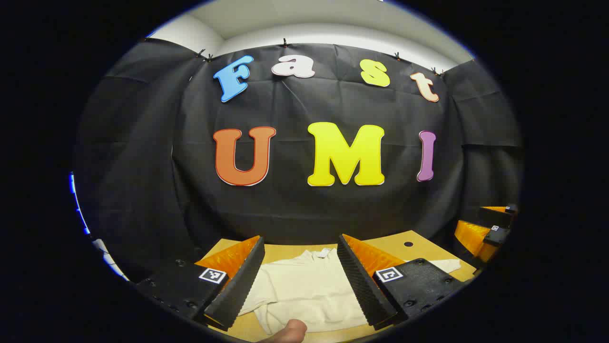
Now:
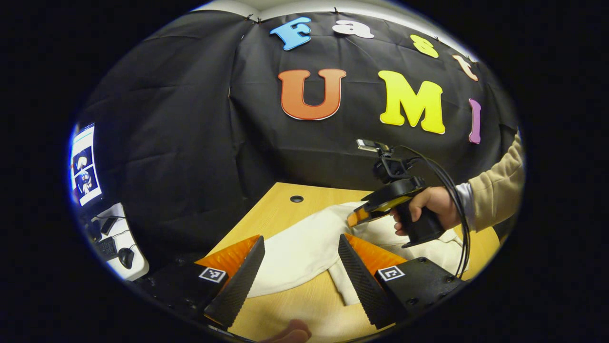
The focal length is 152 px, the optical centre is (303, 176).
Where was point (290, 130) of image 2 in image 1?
[225, 195]
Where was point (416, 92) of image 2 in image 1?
[349, 143]
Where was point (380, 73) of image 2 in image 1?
[310, 127]
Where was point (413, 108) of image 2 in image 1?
[345, 163]
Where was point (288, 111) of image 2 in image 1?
[222, 176]
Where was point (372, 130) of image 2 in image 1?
[301, 193]
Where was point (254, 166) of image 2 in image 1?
[200, 224]
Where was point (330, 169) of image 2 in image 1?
[264, 230]
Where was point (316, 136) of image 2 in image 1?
[248, 200]
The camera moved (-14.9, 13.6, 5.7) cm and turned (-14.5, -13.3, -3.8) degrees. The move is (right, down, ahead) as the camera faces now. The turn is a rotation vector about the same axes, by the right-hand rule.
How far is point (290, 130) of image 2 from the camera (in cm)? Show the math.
Match in image 1: (225, 195)
Lens distortion: too large to triangulate
Depth ≈ 64.4 cm
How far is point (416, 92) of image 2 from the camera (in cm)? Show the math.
Match in image 1: (349, 143)
Lens distortion: too large to triangulate
Depth ≈ 42.3 cm
